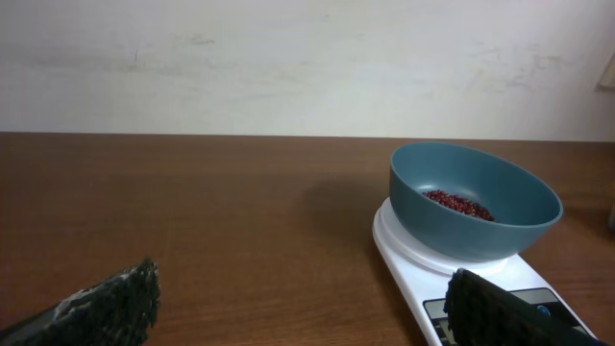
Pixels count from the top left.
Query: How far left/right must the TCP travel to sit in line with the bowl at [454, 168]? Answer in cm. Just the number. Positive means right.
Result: 18.7
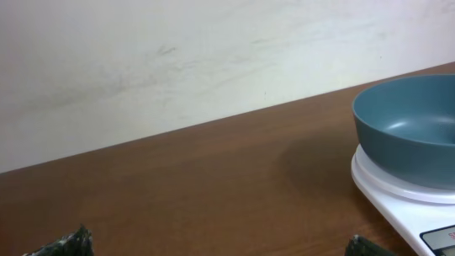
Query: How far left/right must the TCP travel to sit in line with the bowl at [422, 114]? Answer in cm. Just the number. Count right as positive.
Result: 25.8
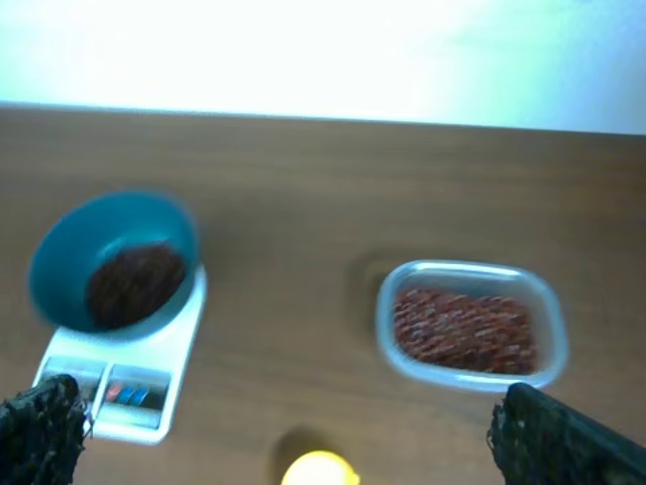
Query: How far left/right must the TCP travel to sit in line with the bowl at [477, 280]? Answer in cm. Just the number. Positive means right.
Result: 18.1
